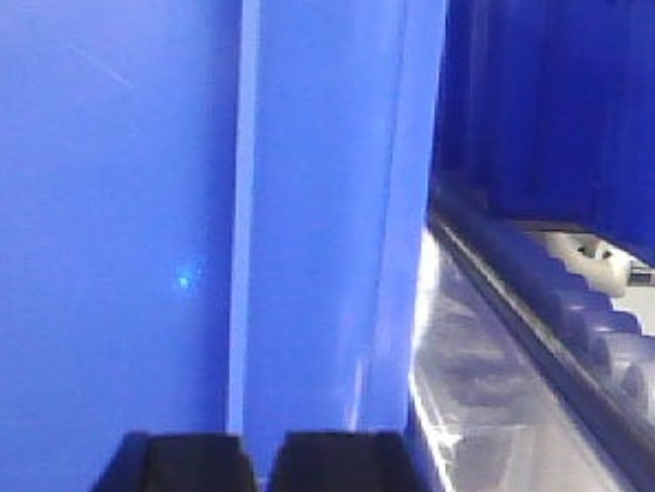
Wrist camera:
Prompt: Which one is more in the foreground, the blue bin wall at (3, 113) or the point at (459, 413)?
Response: The blue bin wall at (3, 113) is nearer.

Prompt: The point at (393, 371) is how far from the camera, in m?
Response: It's roughly 0.229 meters from the lens.

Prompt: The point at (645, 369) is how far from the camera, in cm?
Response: I'd say 41.3 centimeters.

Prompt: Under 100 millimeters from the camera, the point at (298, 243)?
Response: no

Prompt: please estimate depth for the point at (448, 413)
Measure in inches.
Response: Maybe 12.5 inches.

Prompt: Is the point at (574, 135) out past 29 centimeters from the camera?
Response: yes

